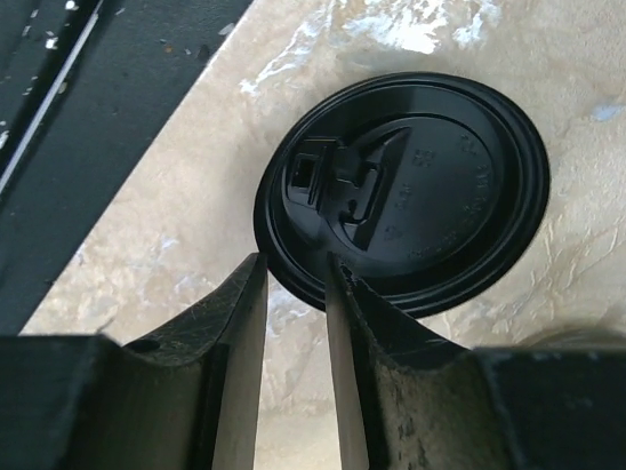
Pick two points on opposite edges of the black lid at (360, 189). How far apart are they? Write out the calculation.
Actual span ~ 9.5 cm
Edge pixels: (261, 180), (545, 206)
Span in the image = sqrt((545 - 261)**2 + (206 - 180)**2) = 285 px
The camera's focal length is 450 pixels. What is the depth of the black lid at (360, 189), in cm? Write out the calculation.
Depth = focal length * actual span / span in the image = 450 * 9.5 / 285 = 15.0 cm
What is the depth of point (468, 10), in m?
0.135
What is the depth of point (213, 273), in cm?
18.2
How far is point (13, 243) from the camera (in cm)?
18.3
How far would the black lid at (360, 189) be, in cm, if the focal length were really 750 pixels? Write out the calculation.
Depth = focal length * actual span / span in the image = 750 * 9.5 / 285 = 25.0 cm
